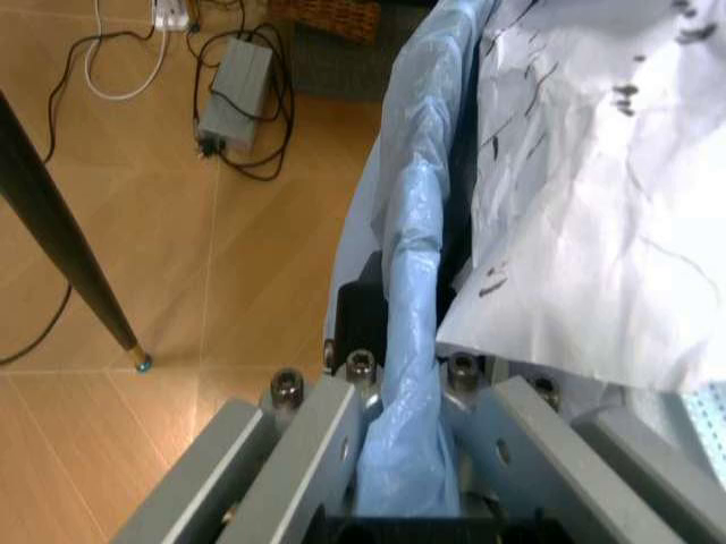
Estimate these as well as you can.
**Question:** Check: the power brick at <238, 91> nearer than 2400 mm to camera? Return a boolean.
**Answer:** True

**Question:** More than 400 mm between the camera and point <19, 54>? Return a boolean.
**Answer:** True

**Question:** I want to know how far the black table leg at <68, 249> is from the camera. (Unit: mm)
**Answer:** 472 mm

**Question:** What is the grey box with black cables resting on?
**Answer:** The grey box is resting on the brown floor.

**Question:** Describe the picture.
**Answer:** A gripper is positioned around twisted light-blue plastic beside crumpled white paper with dark marks, above a brown floor with a grey box, cables and a dark tapered leg.

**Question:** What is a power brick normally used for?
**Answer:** Supplying power to electronic devices

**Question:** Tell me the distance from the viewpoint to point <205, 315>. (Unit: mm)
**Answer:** 848 mm

